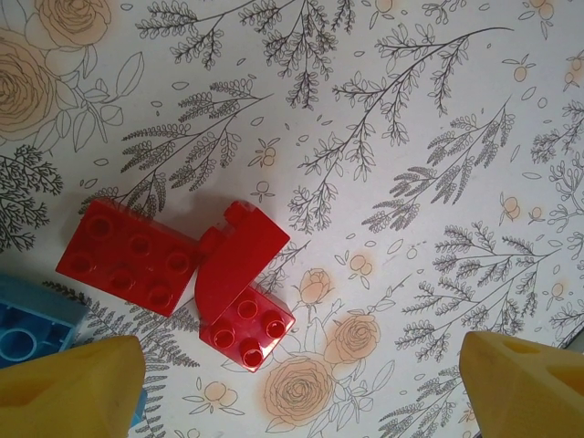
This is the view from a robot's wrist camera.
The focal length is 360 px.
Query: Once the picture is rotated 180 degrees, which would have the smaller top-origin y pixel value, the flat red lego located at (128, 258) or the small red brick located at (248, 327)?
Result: the small red brick
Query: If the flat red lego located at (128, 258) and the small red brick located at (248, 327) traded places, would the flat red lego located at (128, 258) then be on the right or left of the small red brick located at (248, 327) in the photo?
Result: right
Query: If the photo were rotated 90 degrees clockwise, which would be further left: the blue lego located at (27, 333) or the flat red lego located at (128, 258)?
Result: the blue lego
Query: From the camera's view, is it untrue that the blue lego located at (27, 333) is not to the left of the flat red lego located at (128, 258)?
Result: yes
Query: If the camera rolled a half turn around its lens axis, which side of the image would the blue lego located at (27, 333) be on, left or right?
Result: right
